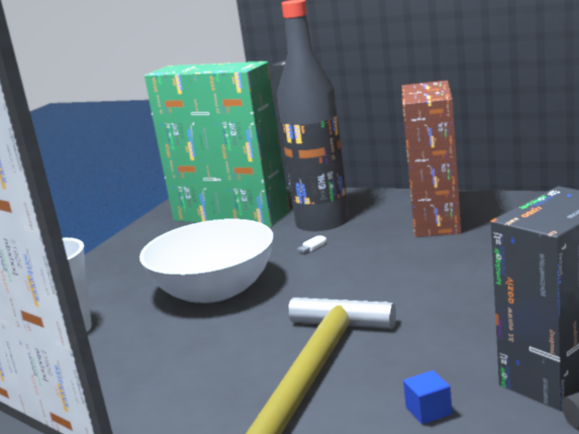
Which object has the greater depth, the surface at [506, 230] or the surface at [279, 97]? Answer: the surface at [279, 97]
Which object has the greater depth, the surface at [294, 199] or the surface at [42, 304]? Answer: the surface at [294, 199]
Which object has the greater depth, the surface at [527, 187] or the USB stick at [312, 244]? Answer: the surface at [527, 187]
